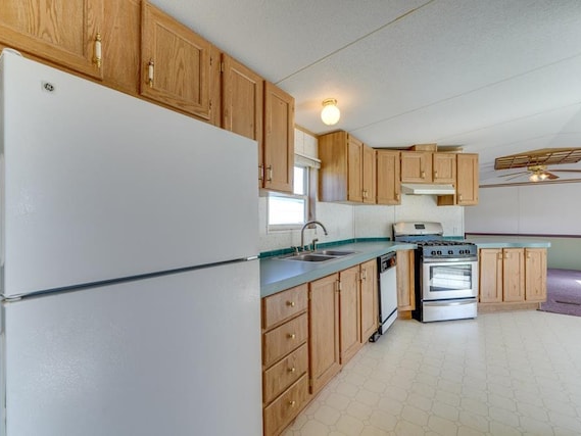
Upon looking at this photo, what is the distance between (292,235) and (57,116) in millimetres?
2206

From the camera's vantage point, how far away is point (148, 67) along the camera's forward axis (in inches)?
47.7

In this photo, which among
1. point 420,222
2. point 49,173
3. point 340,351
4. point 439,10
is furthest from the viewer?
point 420,222

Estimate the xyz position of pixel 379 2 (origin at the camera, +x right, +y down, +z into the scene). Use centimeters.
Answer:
(43, -105, 130)

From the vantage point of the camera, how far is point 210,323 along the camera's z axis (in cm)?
94

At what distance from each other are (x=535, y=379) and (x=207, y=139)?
284 cm

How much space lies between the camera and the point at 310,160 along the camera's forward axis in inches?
117

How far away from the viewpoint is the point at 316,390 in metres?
1.78

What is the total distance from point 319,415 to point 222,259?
138 cm

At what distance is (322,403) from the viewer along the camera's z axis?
1815 mm

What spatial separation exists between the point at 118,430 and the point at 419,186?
3813mm

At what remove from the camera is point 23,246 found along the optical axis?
569 mm

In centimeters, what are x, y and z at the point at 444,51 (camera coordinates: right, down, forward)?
(97, -105, 168)

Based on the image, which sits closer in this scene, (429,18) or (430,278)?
(429,18)

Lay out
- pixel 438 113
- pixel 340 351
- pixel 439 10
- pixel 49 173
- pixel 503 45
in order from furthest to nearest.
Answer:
1. pixel 438 113
2. pixel 340 351
3. pixel 503 45
4. pixel 439 10
5. pixel 49 173

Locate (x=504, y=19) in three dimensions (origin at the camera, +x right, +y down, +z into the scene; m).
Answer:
(1.15, -1.06, 1.42)

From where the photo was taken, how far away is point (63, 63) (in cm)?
98

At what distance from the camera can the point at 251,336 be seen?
112 cm

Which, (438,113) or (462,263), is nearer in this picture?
(438,113)

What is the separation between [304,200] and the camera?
9.93ft

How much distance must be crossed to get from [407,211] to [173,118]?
12.7 feet

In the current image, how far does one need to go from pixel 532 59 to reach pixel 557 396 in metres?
2.31

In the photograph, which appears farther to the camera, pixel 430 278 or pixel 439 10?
pixel 430 278
